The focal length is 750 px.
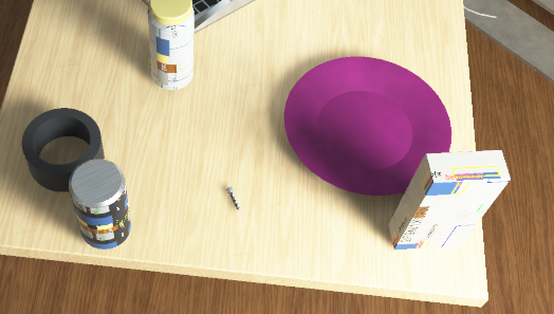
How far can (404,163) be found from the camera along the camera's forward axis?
1054 mm

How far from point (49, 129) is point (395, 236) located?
1.587ft

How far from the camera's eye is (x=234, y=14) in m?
1.177

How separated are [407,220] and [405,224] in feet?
0.034

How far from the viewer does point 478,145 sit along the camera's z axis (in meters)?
2.113

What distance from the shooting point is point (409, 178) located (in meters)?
1.031

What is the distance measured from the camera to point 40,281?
175.9cm

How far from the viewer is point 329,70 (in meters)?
1.114

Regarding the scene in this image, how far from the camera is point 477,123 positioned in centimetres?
215.3

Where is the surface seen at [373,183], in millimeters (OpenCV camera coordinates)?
(130, 36, 1023)

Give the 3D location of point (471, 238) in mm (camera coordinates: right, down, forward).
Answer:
(256, 108, 1010)

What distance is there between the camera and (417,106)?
1.104 meters

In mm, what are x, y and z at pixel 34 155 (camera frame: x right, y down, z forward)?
(-315, -2, 949)

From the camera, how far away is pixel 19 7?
220.5 centimetres
